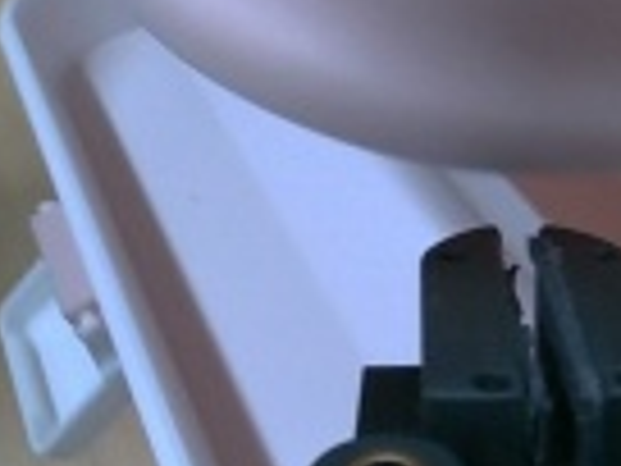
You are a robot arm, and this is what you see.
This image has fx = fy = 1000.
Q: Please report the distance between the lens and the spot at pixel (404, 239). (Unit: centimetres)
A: 21.6
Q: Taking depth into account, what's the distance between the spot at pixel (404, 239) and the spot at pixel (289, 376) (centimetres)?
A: 4.0
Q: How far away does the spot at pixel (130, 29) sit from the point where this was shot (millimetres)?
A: 296
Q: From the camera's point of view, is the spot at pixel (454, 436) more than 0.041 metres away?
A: yes
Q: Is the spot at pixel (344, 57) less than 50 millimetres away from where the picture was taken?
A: no
